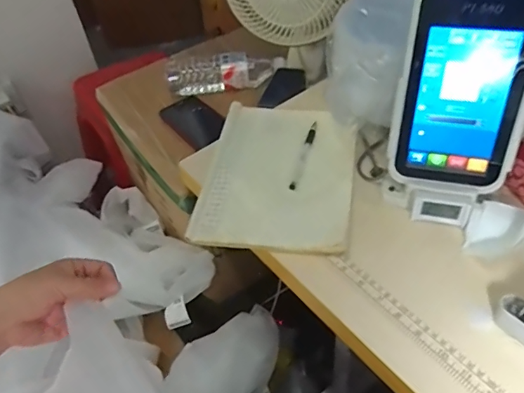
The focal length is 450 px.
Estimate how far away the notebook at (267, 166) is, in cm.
60.0
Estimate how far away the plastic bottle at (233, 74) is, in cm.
85.6
